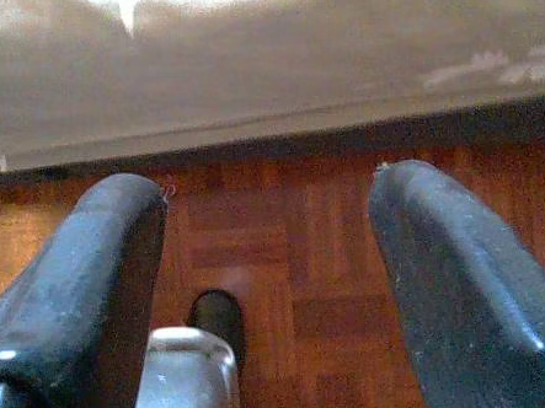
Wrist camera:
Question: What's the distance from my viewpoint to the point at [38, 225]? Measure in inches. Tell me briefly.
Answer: The camera sees the point at [38, 225] at a depth of 26.9 inches.

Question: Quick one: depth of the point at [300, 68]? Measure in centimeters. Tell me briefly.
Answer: The point at [300, 68] lies at roughly 30.6 centimeters from the camera.

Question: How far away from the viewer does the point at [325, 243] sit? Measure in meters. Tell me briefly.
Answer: The depth of the point at [325, 243] is 0.679 meters.

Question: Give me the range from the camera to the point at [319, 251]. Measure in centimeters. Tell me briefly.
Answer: The point at [319, 251] sits 67.6 centimeters from the camera.

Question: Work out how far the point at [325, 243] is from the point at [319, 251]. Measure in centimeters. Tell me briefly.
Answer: distance from the point at [325, 243] to the point at [319, 251] is roughly 1.3 centimeters

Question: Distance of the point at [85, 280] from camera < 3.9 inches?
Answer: yes

